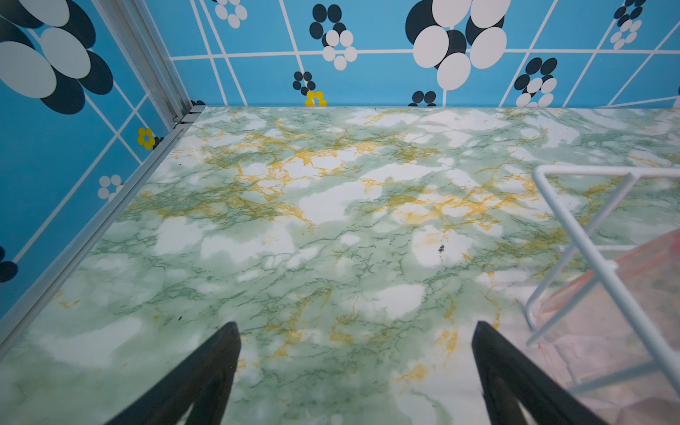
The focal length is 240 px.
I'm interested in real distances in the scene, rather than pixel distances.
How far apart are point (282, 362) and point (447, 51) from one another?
43.8 cm

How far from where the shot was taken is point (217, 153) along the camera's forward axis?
307 millimetres

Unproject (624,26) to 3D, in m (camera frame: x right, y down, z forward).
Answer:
(0.415, -0.245, 0.365)

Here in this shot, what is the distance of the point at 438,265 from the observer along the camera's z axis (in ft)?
0.69

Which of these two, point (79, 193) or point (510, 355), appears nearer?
point (510, 355)

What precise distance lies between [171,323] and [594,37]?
63.6 centimetres

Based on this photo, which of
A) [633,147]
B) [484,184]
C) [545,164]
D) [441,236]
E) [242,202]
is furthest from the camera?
[633,147]

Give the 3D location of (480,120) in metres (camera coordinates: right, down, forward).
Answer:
(0.192, -0.109, 0.369)

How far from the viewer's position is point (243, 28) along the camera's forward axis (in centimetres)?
35.3

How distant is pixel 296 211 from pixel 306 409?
151 millimetres

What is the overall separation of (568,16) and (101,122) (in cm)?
66.7

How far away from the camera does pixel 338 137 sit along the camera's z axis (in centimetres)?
33.5

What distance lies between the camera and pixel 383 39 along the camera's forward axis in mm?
369

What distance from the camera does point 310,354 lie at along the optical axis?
6.47 inches

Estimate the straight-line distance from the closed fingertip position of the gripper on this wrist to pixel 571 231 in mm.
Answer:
97

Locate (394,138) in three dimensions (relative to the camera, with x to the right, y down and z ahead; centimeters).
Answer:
(5.5, -7.6, 33.5)

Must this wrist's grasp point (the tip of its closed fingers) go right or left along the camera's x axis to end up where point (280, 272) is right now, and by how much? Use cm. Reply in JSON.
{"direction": "left", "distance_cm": 6.3}

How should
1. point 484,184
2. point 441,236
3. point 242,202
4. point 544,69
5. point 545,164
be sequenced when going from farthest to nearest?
point 544,69, point 545,164, point 484,184, point 242,202, point 441,236

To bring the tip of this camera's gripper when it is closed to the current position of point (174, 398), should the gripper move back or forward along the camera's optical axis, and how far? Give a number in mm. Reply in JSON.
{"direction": "back", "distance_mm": 31}

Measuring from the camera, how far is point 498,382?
80 mm

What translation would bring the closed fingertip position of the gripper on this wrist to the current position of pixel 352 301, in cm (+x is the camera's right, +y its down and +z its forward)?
(-0.1, 2.7, 9.4)

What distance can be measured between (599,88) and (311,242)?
56.2 cm

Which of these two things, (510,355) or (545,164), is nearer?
(510,355)

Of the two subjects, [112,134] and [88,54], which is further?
[112,134]

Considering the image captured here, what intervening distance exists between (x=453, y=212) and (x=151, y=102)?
47.1 centimetres

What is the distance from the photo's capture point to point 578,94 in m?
0.43

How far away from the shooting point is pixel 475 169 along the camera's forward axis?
29.3 centimetres
